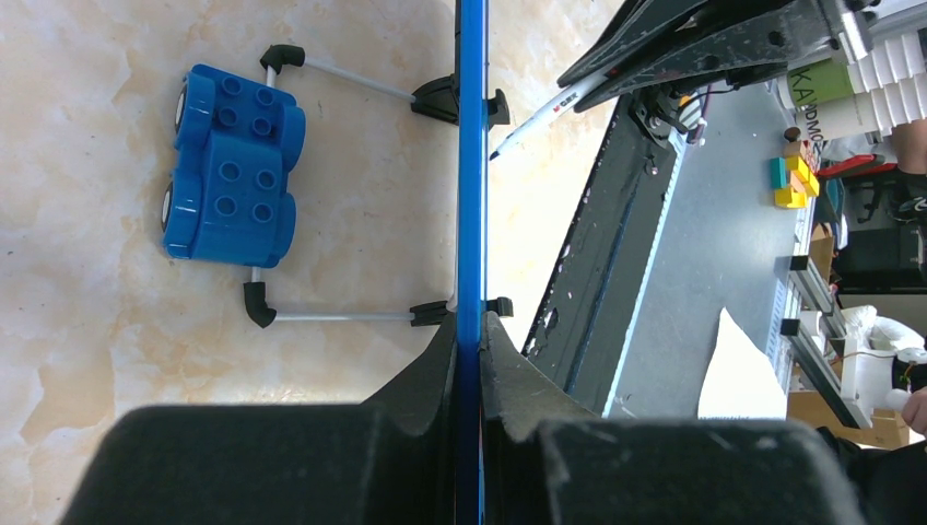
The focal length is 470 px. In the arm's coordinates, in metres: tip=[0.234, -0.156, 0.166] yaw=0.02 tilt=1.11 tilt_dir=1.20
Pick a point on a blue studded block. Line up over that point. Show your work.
Blue studded block: at (230, 205)
Going straight down, the gripper lands at: (307, 320)
Gap right in the picture ≈ -0.051 m
Gap up in the picture ≈ 0.052 m
Picture right, in the arm's axes = (cos(yaw), sin(yaw)) = (cos(0.02), sin(0.02)) = (1.000, 0.020)
Picture up, in the arm's axes = (-sin(yaw), cos(yaw)) = (-0.020, 1.000)
Move = gap right × picture right + gap up × picture up = -0.051 × (1.000, 0.020) + 0.052 × (-0.020, 1.000) = (-0.052, 0.051) m
New position = tip + move = (0.234, -0.156) + (-0.052, 0.051) = (0.182, -0.105) m
Length of the move = √((-0.052)² + 0.051²) = 0.073 m
Already lined up (within 0.02 m)? 0.073 ≥ 0.02, so no
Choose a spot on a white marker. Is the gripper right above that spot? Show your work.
White marker: at (571, 95)
Going straight down, the gripper lands at: (307, 320)
Gap right in the picture ≈ 0.105 m
Gap up in the picture ≈ 0.124 m
Picture right, in the arm's axes = (cos(yaw), sin(yaw)) = (cos(0.02), sin(0.02)) = (1.000, 0.020)
Picture up, in the arm's axes = (-sin(yaw), cos(yaw)) = (-0.020, 1.000)
Move = gap right × picture right + gap up × picture up = 0.105 × (1.000, 0.020) + 0.124 × (-0.020, 1.000) = (0.103, 0.126) m
New position = tip + move = (0.234, -0.156) + (0.103, 0.126) = (0.337, -0.030) m
Length of the move = √(0.103² + 0.126²) = 0.163 m
Lined up (within 0.02 m)? 0.163 ≥ 0.02, so no
